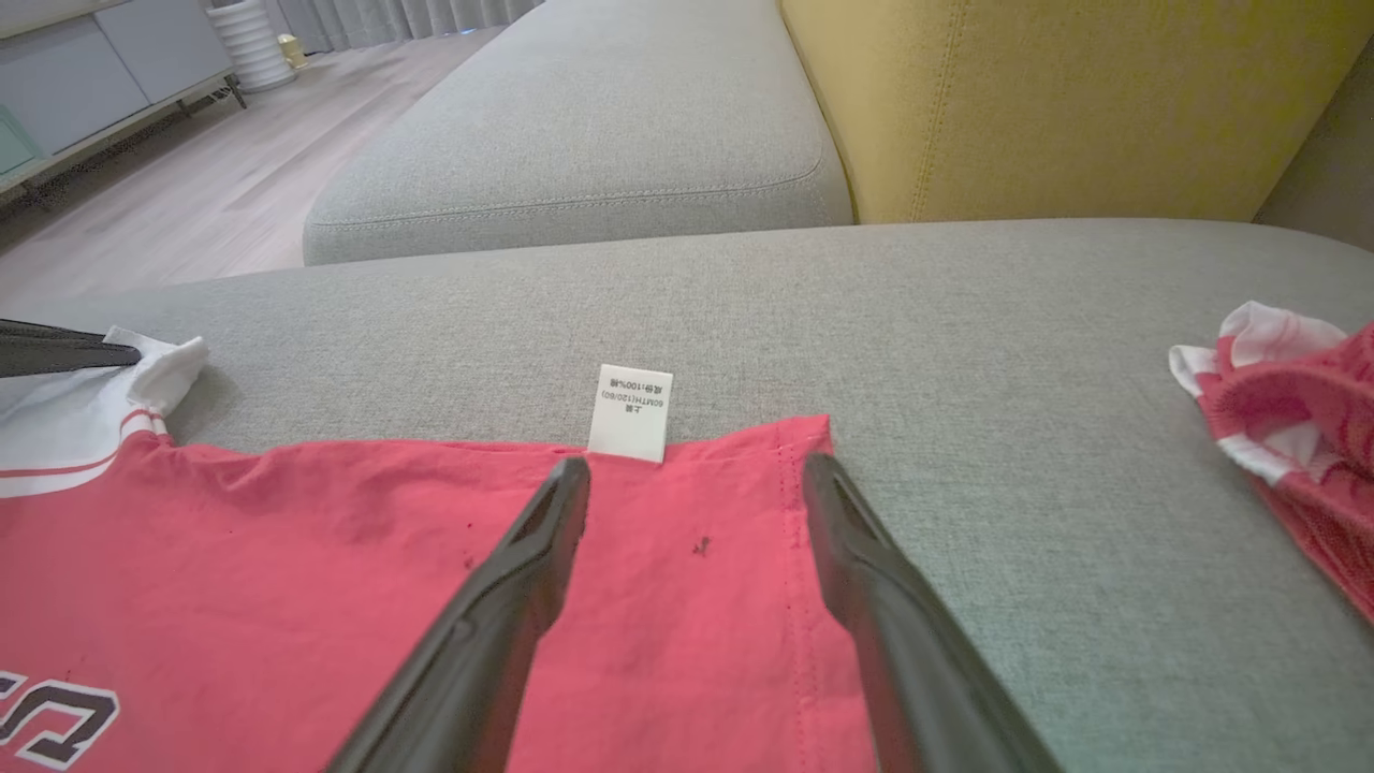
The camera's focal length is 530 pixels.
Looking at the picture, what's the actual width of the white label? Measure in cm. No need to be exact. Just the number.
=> 3
